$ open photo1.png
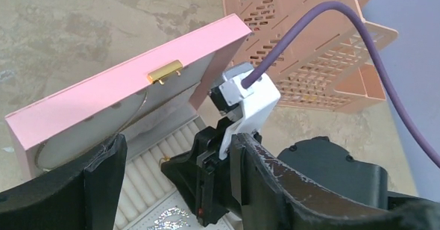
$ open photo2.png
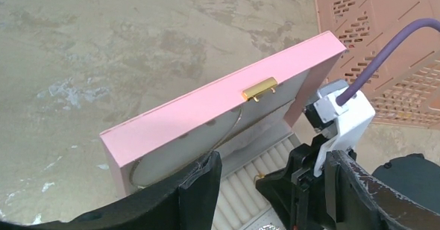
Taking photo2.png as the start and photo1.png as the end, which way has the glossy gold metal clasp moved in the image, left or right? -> Left
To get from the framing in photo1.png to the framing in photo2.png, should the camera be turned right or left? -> Left
